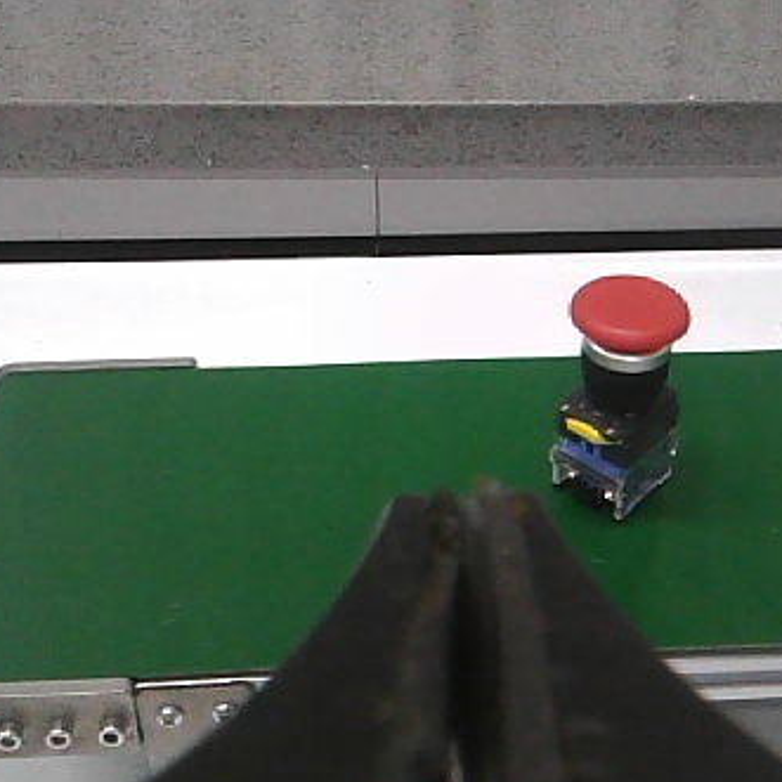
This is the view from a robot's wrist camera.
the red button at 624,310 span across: 3 centimetres
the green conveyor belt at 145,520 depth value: 39 centimetres
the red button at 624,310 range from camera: 35 centimetres
